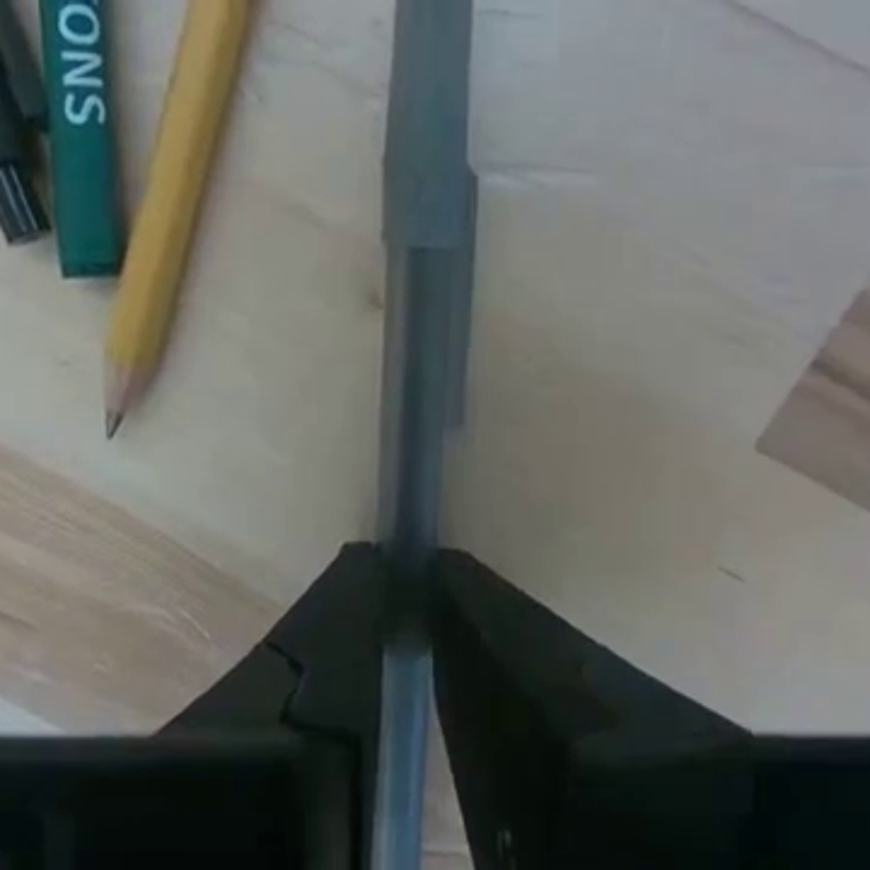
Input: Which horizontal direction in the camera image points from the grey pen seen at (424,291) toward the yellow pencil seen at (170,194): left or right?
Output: left
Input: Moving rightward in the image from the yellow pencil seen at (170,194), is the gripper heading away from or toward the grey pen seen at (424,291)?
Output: toward
